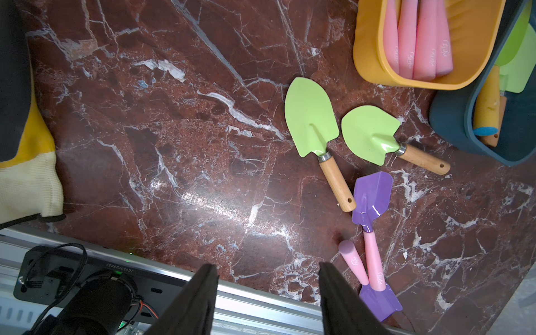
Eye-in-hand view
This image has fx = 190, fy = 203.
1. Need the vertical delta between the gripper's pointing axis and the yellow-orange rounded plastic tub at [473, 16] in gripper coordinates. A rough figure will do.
14 cm up in the tool frame.
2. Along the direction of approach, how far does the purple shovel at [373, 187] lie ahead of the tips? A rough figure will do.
The purple shovel at [373, 187] is 19 cm ahead.
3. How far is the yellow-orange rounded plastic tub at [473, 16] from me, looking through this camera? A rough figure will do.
About 24 cm from the camera.
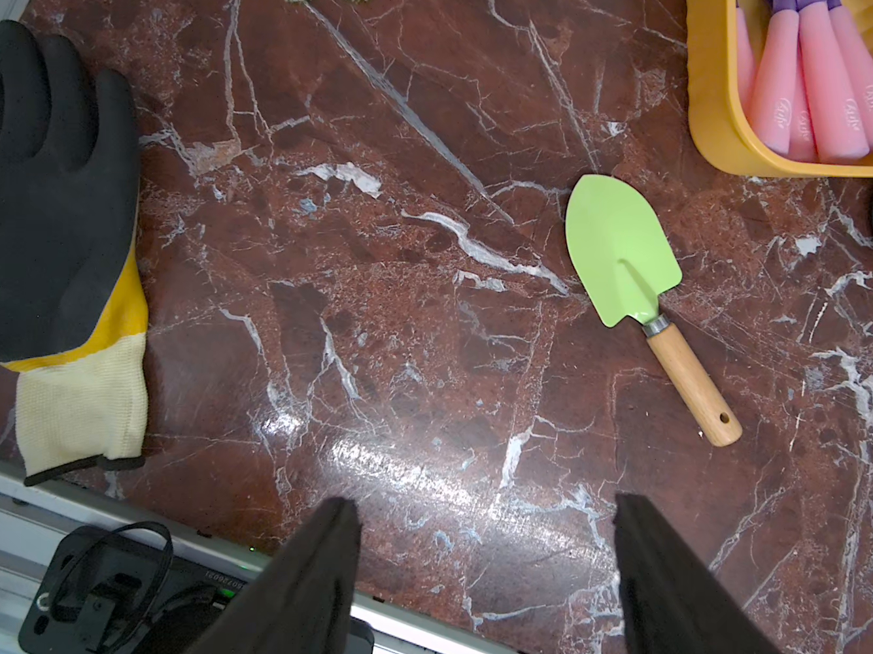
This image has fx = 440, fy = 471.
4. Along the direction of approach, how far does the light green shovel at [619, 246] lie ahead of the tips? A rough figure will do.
The light green shovel at [619, 246] is 22 cm ahead.
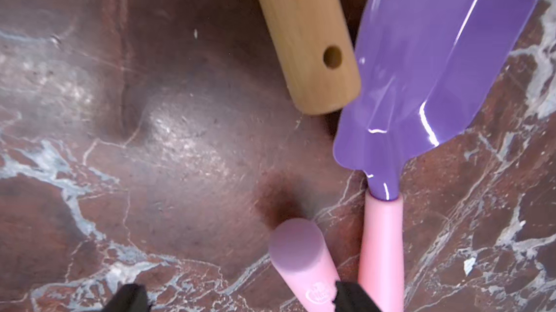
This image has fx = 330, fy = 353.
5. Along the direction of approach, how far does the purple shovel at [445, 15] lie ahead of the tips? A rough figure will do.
The purple shovel at [445, 15] is 6 cm ahead.
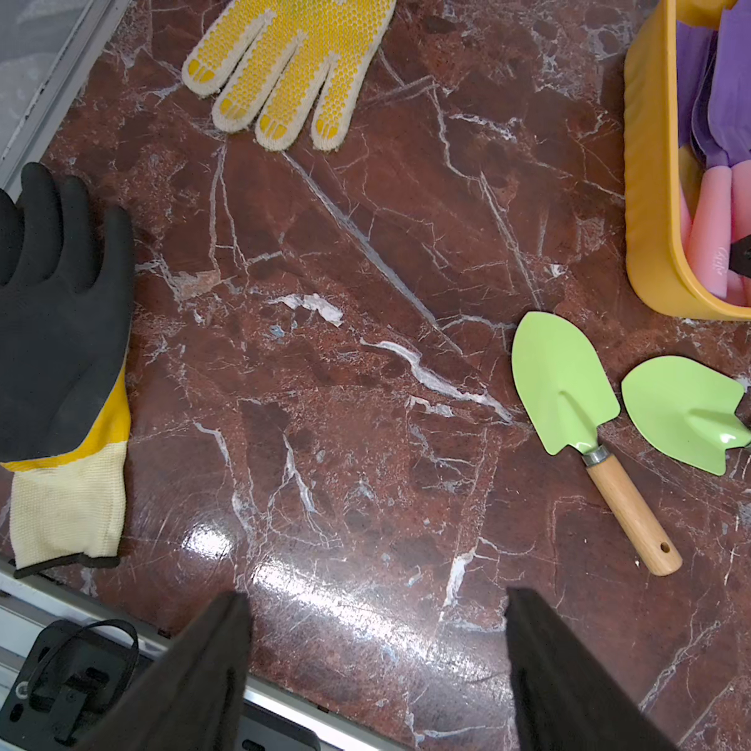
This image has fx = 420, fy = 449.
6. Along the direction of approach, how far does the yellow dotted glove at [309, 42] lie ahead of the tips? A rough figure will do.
The yellow dotted glove at [309, 42] is 32 cm ahead.
